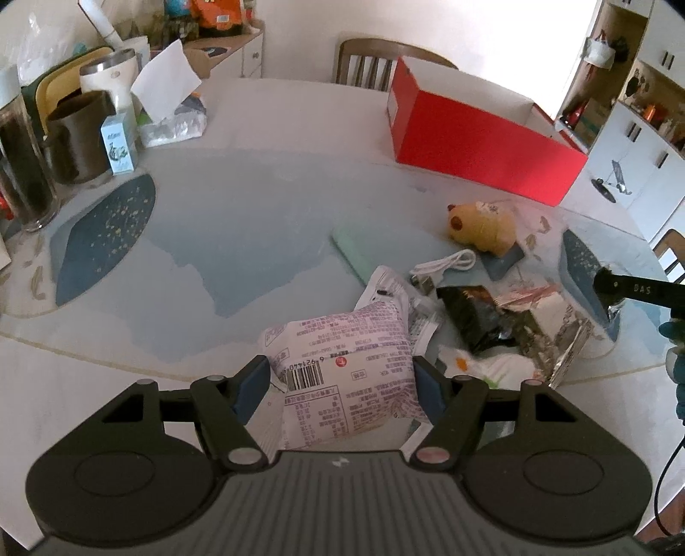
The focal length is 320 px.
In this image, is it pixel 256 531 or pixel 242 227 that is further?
pixel 242 227

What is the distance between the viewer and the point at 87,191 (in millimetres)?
266

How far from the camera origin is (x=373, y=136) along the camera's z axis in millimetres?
426

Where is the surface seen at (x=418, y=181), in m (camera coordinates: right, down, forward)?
(0.101, -0.129, 0.379)

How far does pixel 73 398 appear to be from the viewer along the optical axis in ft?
0.539

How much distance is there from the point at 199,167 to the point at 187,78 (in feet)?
0.409

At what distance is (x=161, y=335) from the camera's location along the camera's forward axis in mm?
211

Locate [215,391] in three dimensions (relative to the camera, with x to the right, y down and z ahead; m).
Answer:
(-0.037, 0.032, 0.092)

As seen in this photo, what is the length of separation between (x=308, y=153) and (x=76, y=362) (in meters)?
0.335

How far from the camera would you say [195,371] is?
0.659ft

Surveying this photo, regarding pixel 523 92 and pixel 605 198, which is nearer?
pixel 605 198

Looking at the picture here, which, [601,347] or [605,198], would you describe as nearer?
[601,347]

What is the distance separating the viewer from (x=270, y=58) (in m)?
1.065

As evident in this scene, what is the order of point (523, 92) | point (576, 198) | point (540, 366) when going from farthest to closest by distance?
point (523, 92), point (576, 198), point (540, 366)

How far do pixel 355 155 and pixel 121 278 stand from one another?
30.4cm

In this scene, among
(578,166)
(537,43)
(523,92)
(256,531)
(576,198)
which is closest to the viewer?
(256,531)

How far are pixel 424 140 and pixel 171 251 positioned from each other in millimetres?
322

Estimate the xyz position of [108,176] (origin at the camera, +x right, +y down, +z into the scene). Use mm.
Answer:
(-260, -125, 286)

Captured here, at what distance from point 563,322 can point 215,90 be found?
603 mm

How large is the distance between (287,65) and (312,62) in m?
0.102

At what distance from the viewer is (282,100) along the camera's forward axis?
45.7cm

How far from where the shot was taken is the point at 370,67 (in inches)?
41.13

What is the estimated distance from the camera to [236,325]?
22.9 cm
